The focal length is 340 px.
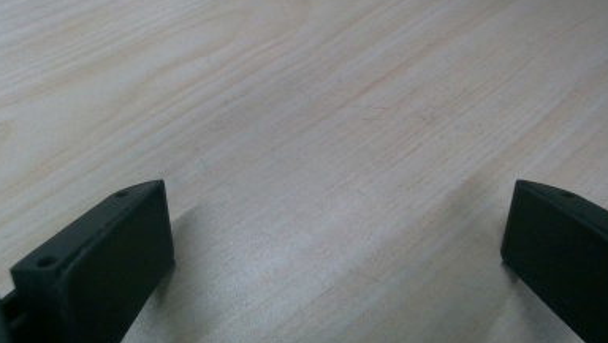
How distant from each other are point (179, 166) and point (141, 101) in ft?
0.12

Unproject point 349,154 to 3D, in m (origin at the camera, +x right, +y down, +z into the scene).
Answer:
(0.018, -0.007, 0.136)

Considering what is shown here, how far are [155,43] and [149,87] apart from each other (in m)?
0.03

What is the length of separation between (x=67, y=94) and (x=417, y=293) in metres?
0.16

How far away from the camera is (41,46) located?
0.530ft

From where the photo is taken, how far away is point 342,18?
16.9cm

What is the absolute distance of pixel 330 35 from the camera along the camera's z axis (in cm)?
16.4

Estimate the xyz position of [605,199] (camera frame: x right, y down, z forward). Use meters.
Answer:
(0.112, 0.011, 0.127)

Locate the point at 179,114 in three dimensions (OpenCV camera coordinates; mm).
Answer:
(-52, -24, 144)

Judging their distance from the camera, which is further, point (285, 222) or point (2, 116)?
point (2, 116)

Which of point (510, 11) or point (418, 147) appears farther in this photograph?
point (510, 11)

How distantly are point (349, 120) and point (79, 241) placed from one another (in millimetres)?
105

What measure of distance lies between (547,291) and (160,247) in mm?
94

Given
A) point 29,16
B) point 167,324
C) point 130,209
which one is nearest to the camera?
point 130,209

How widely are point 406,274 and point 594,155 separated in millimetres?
93

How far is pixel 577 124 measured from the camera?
0.466 feet

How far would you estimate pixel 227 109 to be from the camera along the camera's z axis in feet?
0.47

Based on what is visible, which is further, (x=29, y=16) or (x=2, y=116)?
(x=29, y=16)

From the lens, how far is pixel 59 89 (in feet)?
0.49

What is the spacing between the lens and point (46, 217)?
0.407 feet

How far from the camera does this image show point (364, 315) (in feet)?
0.36

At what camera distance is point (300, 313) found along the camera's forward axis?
110 mm

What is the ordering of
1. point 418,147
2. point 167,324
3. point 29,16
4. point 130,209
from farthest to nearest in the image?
point 29,16 > point 418,147 > point 167,324 > point 130,209
